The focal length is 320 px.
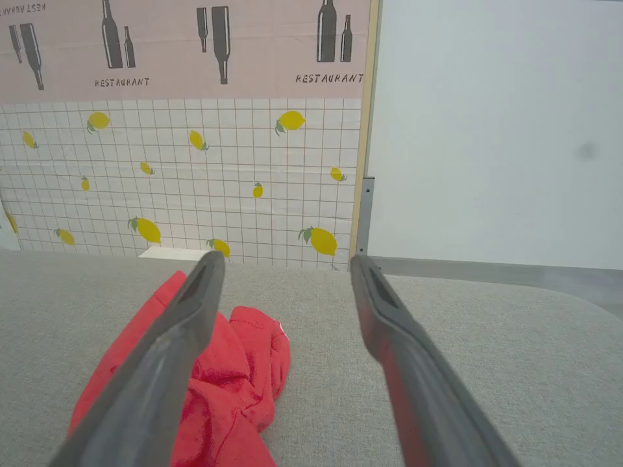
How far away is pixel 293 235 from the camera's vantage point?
98.5 cm

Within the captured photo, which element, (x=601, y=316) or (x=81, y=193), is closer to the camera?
(x=601, y=316)

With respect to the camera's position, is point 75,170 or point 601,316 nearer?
point 601,316

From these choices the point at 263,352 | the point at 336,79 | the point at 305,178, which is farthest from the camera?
the point at 305,178

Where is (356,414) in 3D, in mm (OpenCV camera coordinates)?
(35, 141, 254)

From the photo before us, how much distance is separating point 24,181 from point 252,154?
82.4 centimetres

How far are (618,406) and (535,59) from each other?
3.056 feet

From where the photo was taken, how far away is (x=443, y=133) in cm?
98.4

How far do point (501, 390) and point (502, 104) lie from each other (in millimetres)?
903

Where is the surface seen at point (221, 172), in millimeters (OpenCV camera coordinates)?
(-267, -180, 931)

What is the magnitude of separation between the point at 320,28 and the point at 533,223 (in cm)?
86.3

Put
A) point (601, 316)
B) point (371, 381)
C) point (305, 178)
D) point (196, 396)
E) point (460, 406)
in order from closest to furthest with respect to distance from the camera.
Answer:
point (460, 406), point (196, 396), point (371, 381), point (601, 316), point (305, 178)

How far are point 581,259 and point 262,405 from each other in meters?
1.265

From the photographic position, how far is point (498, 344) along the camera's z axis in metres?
0.345

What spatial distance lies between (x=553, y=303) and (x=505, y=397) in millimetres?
228

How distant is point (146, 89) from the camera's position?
2.810 feet

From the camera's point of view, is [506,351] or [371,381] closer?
[371,381]

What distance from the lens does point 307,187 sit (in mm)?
927

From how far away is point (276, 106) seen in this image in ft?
2.808

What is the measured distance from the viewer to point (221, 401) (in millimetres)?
190

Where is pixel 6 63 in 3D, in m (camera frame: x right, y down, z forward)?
(-0.922, -0.518, 0.842)

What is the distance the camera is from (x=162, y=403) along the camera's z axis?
6.1 centimetres

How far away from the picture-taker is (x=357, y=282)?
0.098 meters
